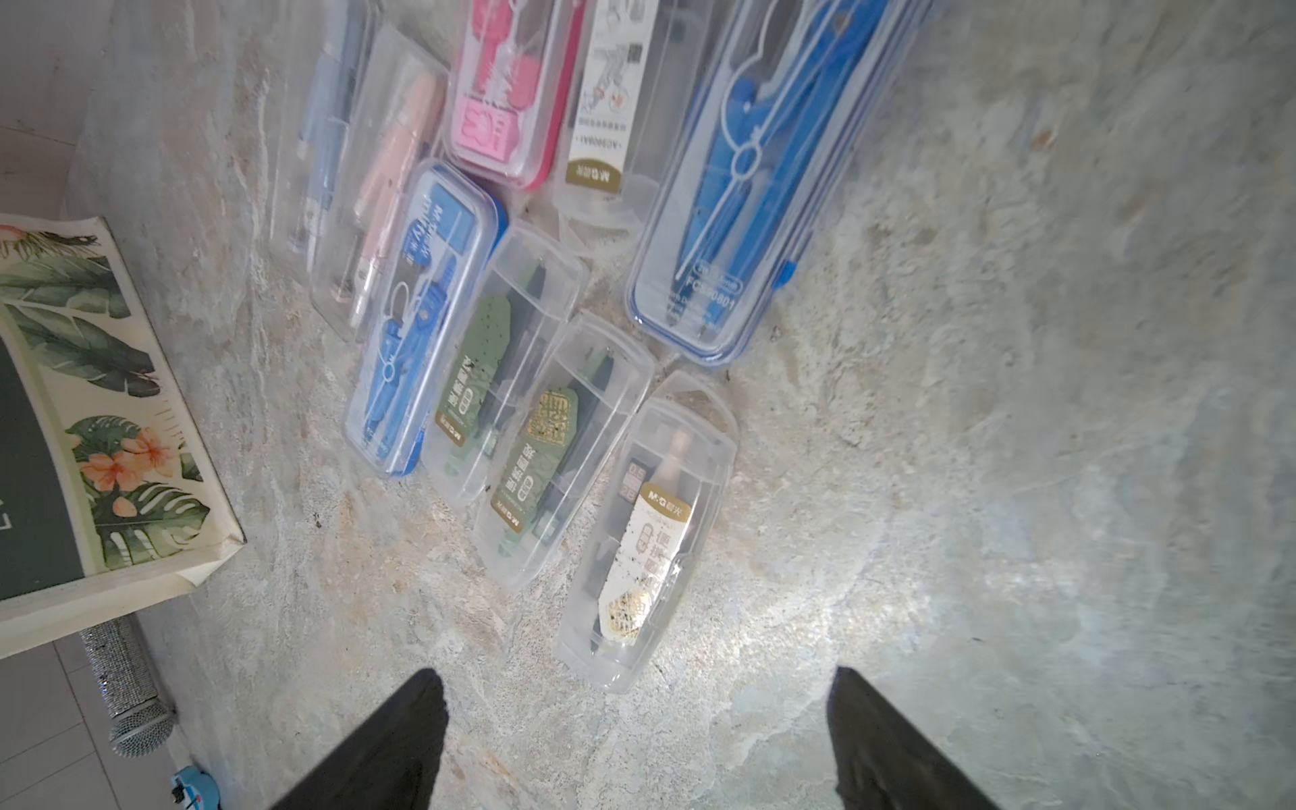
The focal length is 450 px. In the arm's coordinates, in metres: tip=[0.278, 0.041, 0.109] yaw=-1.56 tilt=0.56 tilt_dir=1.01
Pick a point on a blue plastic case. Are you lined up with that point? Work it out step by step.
Blue plastic case: at (452, 221)
Where the gripper would land: (750, 517)
Offset right in the picture ≈ -0.139 m
Offset up in the picture ≈ 0.116 m
Picture right, in the arm's axes = (cos(yaw), sin(yaw)) = (cos(-1.56), sin(-1.56)) = (0.011, -1.000)
Picture up, in the arm's axes = (-sin(yaw), cos(yaw)) = (1.000, 0.011)
Move = offset right × picture right + offset up × picture up = -0.139 × (0.011, -1.000) + 0.116 × (1.000, 0.011) = (0.114, 0.140) m
Goal = tip + move = (0.278, 0.041) + (0.114, 0.140) = (0.392, 0.181) m
Distance to move = √(0.114² + 0.140²) = 0.181 m
Lined up (within 0.02 m)? 0.181 ≥ 0.02, so no
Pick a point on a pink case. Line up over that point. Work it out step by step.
Pink case: at (524, 35)
Where the gripper would land: (750, 517)
Offset right in the picture ≈ -0.090 m
Offset up in the picture ≈ 0.174 m
Picture right, in the arm's axes = (cos(yaw), sin(yaw)) = (cos(-1.56), sin(-1.56)) = (0.011, -1.000)
Picture up, in the arm's axes = (-sin(yaw), cos(yaw)) = (1.000, 0.011)
Move = offset right × picture right + offset up × picture up = -0.090 × (0.011, -1.000) + 0.174 × (1.000, 0.011) = (0.173, 0.092) m
Goal = tip + move = (0.278, 0.041) + (0.173, 0.092) = (0.451, 0.133) m
Distance to move = √(0.173² + 0.092²) = 0.196 m
Lined up before the move (within 0.02 m)? 0.196 ≥ 0.02, so no
